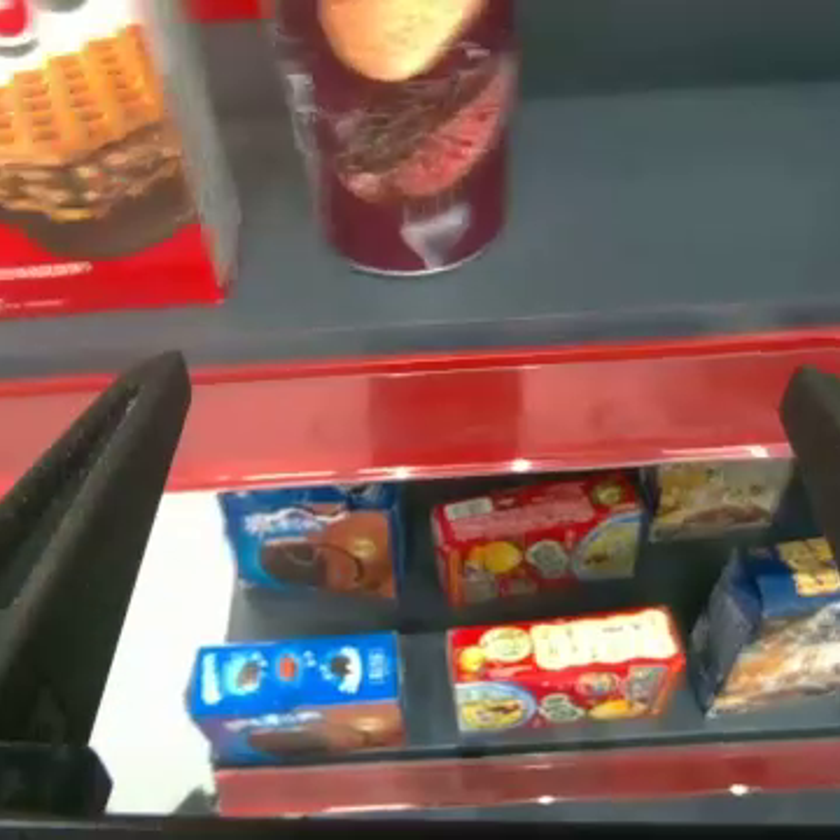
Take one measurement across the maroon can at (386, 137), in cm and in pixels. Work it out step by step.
Physical size: about 5.8 cm
Endpoints: (297, 137), (507, 137)
Apparent size = 507 - 297 = 210 px
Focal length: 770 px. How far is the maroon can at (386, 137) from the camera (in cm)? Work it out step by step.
Distance = focal length * physical size / apparent size = 770 * 5.8 / 210 = 21.3 cm
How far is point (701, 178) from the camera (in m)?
0.26
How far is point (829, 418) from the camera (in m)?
0.11
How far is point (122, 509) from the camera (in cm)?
10.0
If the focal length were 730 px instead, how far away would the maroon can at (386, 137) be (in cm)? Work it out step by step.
Distance = focal length * physical size / apparent size = 730 * 5.8 / 210 = 20.2 cm
